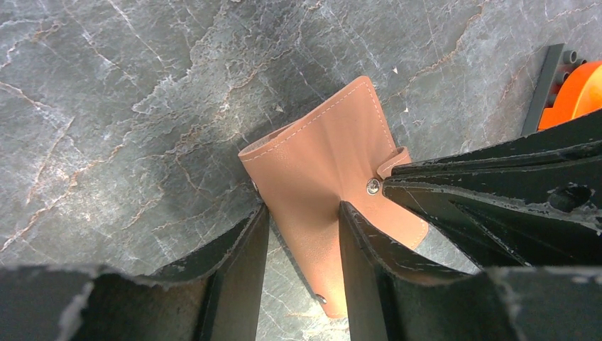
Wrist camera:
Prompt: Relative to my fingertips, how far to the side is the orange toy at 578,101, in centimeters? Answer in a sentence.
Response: To be in line with the orange toy at 578,101, the fingertips should slide 18.6 centimeters right.

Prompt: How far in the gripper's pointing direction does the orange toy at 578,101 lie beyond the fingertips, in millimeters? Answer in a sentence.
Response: In the pointing direction, the distance still to close between the jaws and the orange toy at 578,101 is 85 millimeters.

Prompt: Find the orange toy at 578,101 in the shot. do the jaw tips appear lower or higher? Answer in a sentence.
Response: The jaw tips are lower in the shot.

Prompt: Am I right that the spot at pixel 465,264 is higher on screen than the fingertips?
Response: No.

